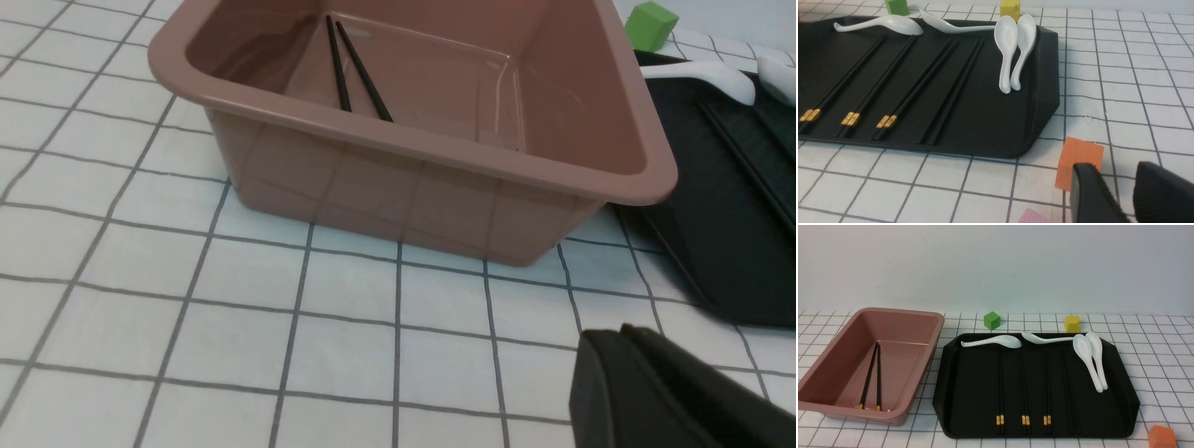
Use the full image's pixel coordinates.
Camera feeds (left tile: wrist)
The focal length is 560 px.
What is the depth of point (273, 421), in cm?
22.2
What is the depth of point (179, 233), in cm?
27.7
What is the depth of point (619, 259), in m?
0.335
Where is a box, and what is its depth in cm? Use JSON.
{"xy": [410, 143], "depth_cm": 22.0}
